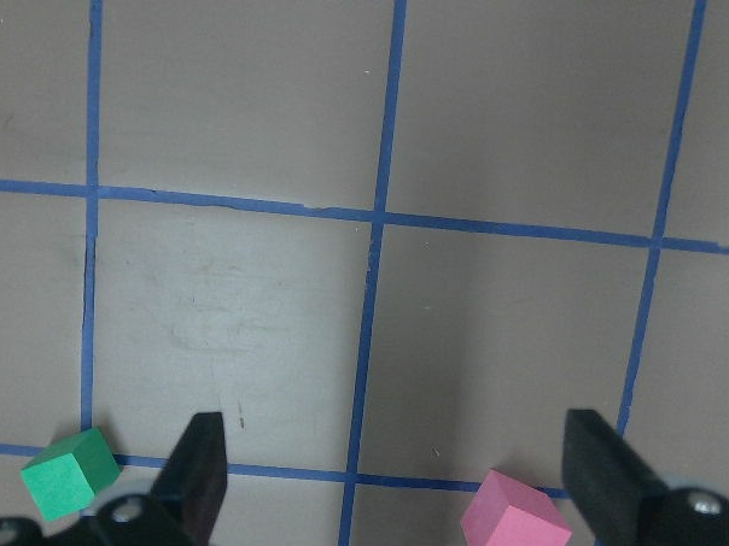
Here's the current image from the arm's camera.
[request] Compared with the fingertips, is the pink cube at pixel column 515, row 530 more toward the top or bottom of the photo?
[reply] Bottom.
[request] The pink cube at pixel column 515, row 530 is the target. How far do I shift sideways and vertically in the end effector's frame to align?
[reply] Right by 11.6 centimetres and down by 22.0 centimetres.
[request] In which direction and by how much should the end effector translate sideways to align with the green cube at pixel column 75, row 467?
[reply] Left by 23.9 centimetres.
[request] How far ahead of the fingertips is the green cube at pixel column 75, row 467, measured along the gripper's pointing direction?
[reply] 25.7 centimetres.
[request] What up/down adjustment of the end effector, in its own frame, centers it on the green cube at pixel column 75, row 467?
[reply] Down by 16.3 centimetres.
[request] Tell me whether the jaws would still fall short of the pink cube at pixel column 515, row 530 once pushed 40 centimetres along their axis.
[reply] No.
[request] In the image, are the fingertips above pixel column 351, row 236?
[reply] No.
